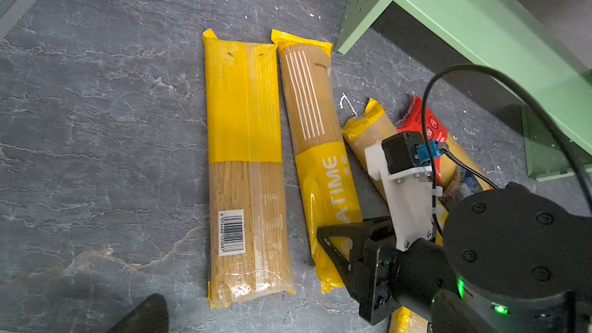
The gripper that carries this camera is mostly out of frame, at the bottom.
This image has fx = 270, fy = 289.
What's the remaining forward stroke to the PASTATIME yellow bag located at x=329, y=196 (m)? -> 0.193 metres.
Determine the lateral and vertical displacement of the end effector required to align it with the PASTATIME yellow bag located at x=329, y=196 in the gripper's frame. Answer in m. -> 0.035 metres right; 0.085 metres down.
